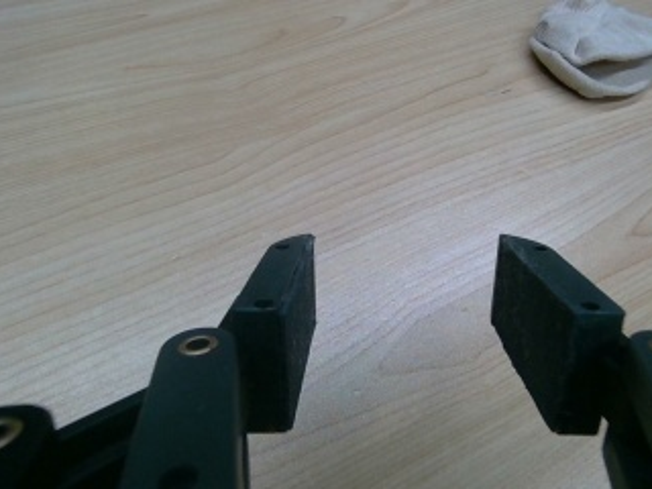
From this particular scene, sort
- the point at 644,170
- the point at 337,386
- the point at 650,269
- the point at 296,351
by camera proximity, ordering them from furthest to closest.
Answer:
the point at 644,170 > the point at 650,269 > the point at 337,386 > the point at 296,351

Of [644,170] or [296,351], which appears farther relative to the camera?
[644,170]

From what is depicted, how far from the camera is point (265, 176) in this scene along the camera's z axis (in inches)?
8.36

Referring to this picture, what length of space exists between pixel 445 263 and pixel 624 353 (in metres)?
0.114

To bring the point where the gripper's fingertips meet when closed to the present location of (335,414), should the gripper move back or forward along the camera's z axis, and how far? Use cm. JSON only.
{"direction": "forward", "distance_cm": 3.5}

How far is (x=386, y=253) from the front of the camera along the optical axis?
0.602ft

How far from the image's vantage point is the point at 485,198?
0.198 metres

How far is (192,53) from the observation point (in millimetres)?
276

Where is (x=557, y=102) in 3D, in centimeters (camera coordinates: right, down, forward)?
(13.0, -8.0, 23.7)

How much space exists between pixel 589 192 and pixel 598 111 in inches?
2.57

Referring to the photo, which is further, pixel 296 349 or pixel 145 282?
pixel 145 282

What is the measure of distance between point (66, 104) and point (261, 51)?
11.3cm

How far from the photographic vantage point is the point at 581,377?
0.228ft

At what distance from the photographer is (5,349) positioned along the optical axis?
16.6cm

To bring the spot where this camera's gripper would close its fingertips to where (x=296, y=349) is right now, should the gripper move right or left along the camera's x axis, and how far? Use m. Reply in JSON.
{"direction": "left", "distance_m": 0.025}

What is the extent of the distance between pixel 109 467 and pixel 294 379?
0.031 meters

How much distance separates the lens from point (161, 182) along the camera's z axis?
0.698 feet

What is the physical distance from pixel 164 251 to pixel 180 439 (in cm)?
14.7

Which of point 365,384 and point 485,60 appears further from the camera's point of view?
point 485,60

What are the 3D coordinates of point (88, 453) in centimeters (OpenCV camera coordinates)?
(-3.3, 2.9, 6.5)

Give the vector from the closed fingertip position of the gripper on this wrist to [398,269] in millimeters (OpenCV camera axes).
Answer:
(10, 3, 66)

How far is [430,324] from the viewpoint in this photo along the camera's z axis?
0.164 metres

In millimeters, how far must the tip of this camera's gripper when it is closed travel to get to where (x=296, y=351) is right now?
40

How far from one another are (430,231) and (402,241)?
0.014m

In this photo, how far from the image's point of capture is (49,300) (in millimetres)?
177

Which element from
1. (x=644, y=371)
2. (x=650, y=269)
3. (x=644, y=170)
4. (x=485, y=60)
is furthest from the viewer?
(x=485, y=60)

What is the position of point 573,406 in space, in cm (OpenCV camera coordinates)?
(4.2, 2.8, 7.1)
